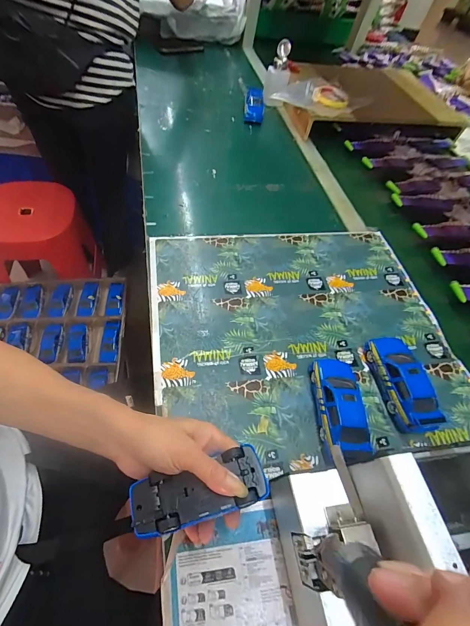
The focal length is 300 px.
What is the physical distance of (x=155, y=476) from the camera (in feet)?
0.926

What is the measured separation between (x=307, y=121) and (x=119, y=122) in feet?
2.251

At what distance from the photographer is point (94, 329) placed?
2.773ft

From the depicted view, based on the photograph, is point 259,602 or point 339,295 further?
point 339,295

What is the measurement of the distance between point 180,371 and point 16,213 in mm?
888

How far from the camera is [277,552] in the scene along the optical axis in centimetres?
31.2

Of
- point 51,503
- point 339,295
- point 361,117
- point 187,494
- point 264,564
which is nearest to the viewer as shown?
point 187,494

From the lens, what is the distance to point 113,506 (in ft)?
1.579

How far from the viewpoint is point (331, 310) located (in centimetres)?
50.8

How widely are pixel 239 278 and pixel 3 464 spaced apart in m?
0.438

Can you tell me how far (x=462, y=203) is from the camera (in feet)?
2.349

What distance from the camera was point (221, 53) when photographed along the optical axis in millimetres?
1131

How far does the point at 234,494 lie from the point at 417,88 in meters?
1.244

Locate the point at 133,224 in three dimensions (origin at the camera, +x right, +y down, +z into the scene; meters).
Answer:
(-0.484, -0.409, 1.373)

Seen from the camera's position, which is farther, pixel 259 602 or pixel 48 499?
pixel 48 499

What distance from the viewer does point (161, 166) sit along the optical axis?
68.1 cm

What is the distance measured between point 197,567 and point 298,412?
0.204 metres

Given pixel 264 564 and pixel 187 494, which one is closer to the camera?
pixel 187 494

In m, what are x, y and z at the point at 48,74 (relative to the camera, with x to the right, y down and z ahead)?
(-0.421, -0.532, 0.646)

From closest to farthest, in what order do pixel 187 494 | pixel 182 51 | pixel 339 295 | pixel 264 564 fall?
pixel 187 494 < pixel 264 564 < pixel 339 295 < pixel 182 51

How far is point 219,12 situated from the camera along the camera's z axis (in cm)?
110.0

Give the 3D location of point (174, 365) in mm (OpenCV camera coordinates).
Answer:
(-86, 73, 407)

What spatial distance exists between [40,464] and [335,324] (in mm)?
502
